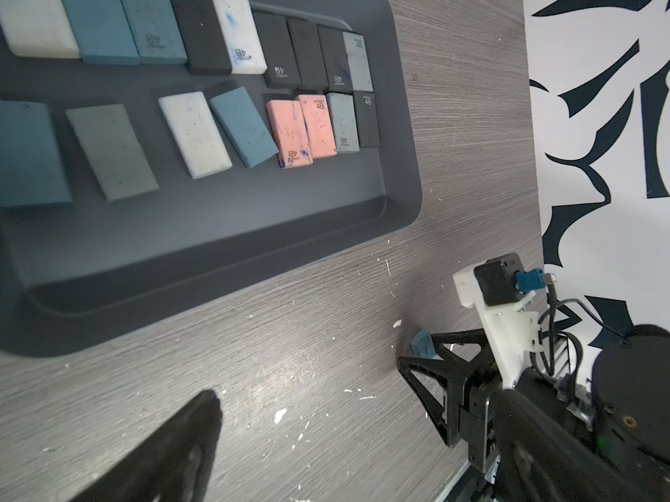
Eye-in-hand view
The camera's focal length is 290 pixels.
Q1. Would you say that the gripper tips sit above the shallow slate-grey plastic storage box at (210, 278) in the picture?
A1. no

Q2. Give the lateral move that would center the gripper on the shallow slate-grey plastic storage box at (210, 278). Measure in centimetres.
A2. 9.3 cm to the left

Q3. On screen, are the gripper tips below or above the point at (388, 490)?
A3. above

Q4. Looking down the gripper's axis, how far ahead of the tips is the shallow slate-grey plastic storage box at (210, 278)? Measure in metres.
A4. 0.096 m

